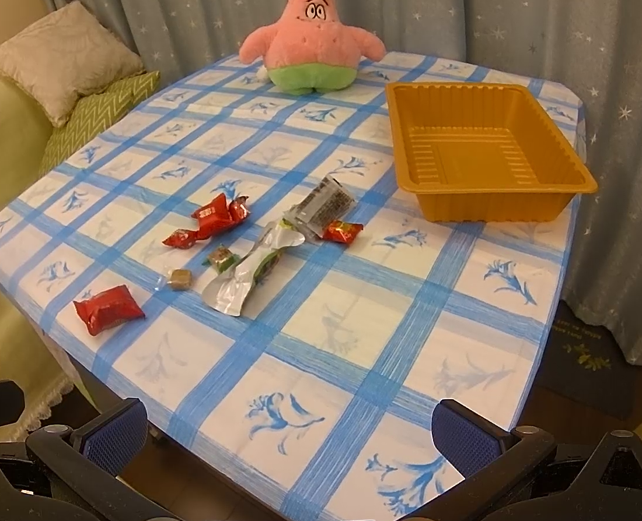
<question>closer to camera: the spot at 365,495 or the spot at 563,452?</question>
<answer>spot at 563,452</answer>
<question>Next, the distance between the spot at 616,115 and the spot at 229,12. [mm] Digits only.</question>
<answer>1056</answer>
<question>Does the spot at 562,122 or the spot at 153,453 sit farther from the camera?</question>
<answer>spot at 153,453</answer>
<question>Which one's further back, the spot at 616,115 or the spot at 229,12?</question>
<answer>spot at 229,12</answer>
